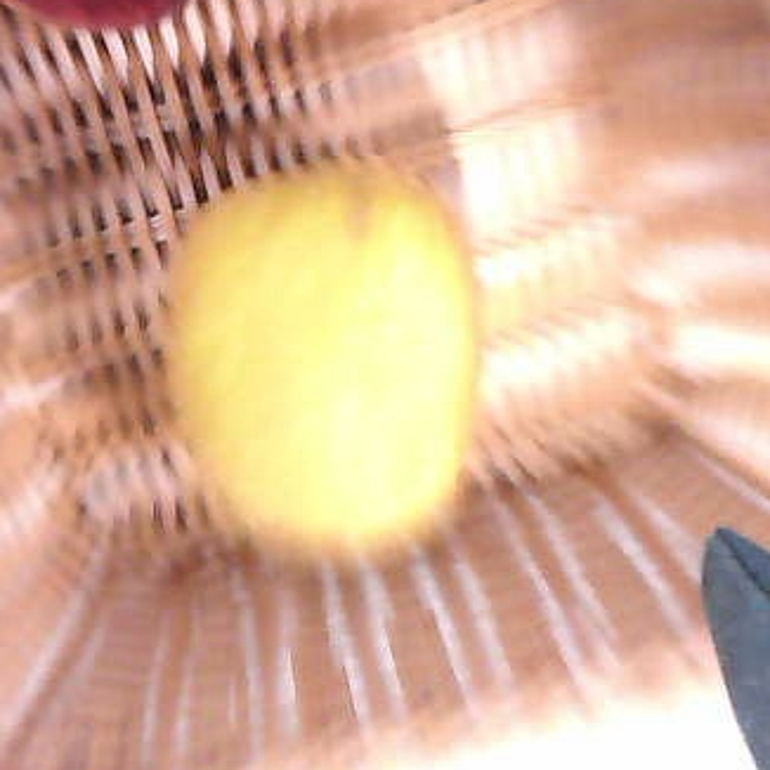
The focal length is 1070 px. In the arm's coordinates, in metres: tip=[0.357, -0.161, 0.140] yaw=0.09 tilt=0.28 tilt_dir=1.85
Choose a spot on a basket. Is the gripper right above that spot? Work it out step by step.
Basket: at (676, 216)
Spot straight below the gripper: (364, 454)
Offset right in the image ≈ 0.057 m
Offset up in the image ≈ 0.040 m
Image right, in the arm's axes = (cos(yaw), sin(yaw)) = (cos(0.09), sin(0.09)) = (0.996, 0.090)
Image up, in the arm's axes = (-sin(yaw), cos(yaw)) = (-0.090, 0.996)
Move = offset right × image right + offset up × image up = 0.057 × (0.996, 0.090) + 0.040 × (-0.090, 0.996) = (0.053, 0.045) m
Target = tip + move = (0.357, -0.161) + (0.053, 0.045) = (0.410, -0.116) m
Distance to move = √(0.053² + 0.045²) = 0.070 m
Lined up (within 0.02 m)? 0.070 ≥ 0.02, so no
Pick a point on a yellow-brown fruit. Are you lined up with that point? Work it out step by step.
Yellow-brown fruit: at (322, 357)
Spot straight below the gripper: (364, 454)
Offset right in the image ≈ -0.008 m
Offset up in the image ≈ 0.017 m
Image right, in the arm's axes = (cos(yaw), sin(yaw)) = (cos(0.09), sin(0.09)) = (0.996, 0.090)
Image up, in the arm's axes = (-sin(yaw), cos(yaw)) = (-0.090, 0.996)
Move = offset right × image right + offset up × image up = -0.008 × (0.996, 0.090) + 0.017 × (-0.090, 0.996) = (-0.009, 0.016) m
Target = tip + move = (0.357, -0.161) + (-0.009, 0.016) = (0.348, -0.145) m
Distance to move = √((-0.009)² + 0.016²) = 0.018 m
Lined up (within 0.02 m)? 0.018 < 0.02, so yes
